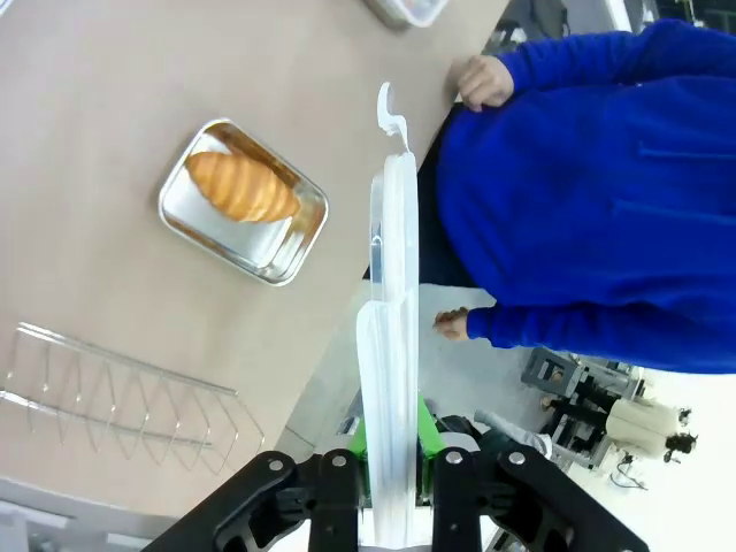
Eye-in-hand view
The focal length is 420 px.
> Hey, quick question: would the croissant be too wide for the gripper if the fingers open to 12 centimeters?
No
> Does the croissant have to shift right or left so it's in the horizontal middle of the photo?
right
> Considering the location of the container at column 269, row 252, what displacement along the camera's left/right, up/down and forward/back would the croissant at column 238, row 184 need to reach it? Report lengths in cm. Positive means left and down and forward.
(-1.5, +6.7, +9.0)
